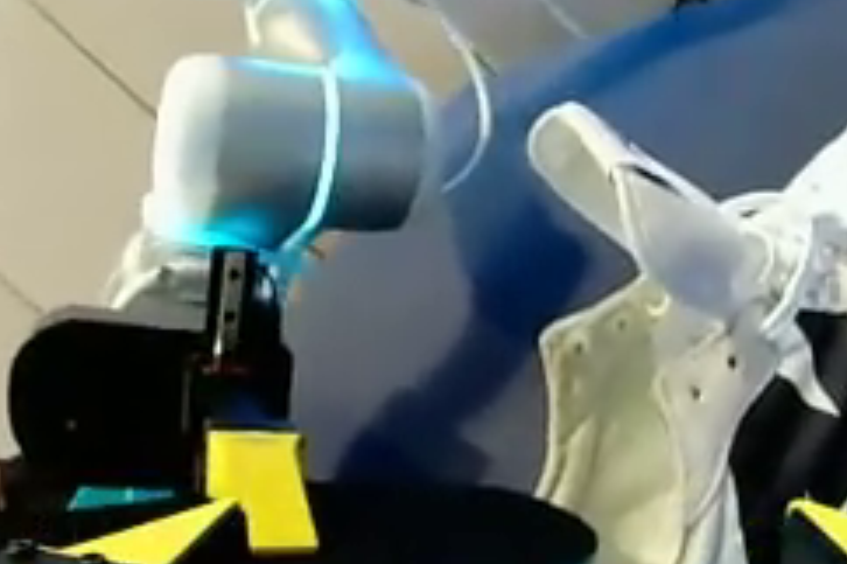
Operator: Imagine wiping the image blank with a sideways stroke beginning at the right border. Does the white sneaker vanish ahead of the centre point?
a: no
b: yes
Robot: b
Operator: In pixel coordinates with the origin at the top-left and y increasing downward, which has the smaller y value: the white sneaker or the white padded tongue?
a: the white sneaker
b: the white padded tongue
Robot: b
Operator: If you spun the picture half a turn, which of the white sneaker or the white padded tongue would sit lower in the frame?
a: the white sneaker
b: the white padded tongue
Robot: b
